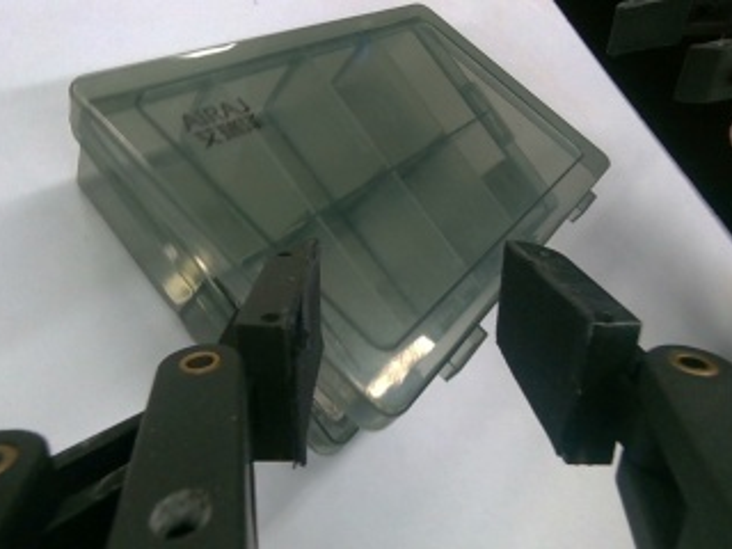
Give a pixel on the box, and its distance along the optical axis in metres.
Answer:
(335,195), 0.196 metres

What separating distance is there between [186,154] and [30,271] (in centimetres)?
6.3

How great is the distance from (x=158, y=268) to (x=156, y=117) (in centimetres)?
5.1

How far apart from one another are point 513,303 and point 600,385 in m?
0.03

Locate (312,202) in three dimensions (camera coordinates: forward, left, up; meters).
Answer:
(0.189, 0.020, 0.027)

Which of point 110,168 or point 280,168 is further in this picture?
point 280,168

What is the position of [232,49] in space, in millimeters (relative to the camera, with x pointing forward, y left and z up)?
(193, 52, 88)

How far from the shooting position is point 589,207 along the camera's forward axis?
375 mm

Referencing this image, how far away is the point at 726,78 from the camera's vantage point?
20.7cm

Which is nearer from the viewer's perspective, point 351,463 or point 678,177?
point 351,463

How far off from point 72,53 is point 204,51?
0.06 meters

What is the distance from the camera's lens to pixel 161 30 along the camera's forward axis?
0.23 metres

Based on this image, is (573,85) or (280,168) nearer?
(280,168)

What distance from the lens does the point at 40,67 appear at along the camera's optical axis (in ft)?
0.62

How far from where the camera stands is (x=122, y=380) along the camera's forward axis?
0.16 metres

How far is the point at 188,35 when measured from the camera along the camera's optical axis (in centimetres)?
23.4

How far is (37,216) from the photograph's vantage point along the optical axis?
0.551 feet

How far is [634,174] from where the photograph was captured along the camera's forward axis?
0.44 meters
